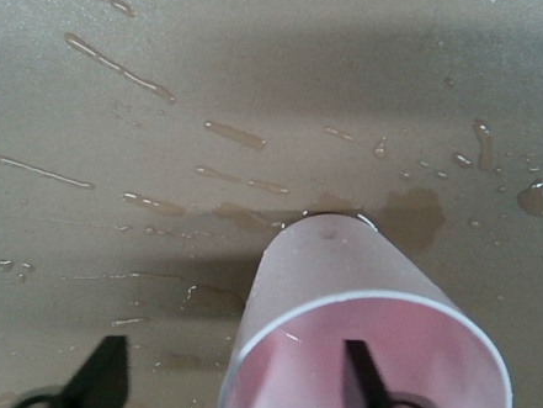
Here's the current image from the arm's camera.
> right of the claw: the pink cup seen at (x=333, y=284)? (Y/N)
Y.
